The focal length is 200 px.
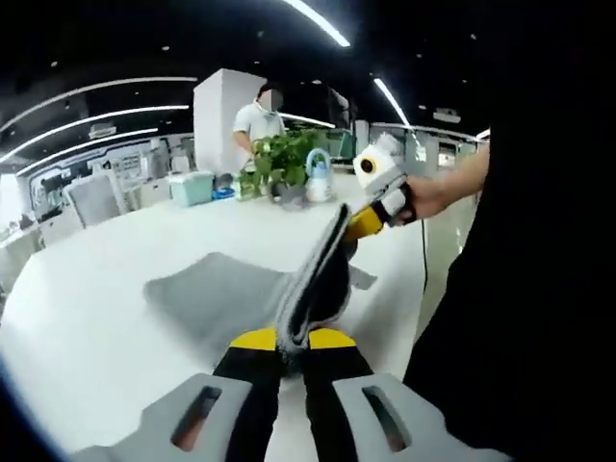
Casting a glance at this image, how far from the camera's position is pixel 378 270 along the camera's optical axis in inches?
13.78

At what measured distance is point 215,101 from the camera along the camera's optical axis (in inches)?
107.14

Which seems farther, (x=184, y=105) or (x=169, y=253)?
(x=184, y=105)

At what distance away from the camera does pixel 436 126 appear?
430.1 centimetres

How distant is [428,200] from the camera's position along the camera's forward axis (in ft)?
0.88

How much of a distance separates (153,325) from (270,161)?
68.4 centimetres

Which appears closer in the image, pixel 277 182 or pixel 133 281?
pixel 133 281

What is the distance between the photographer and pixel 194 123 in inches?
125.71

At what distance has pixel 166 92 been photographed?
2.91m

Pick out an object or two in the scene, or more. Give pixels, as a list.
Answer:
- white table [96,289]

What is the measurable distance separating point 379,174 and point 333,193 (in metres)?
0.69

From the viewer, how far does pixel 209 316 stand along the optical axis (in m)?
0.24

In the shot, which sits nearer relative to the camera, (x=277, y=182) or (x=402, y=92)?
(x=277, y=182)

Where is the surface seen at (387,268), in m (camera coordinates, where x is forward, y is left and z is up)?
(0.360, -0.166, -0.064)

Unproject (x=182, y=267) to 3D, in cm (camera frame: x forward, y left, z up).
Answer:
(35.7, 23.6, -6.6)

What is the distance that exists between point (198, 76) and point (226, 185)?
3.62 m

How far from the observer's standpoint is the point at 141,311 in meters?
0.23

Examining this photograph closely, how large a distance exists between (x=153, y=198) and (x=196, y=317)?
2.59 metres
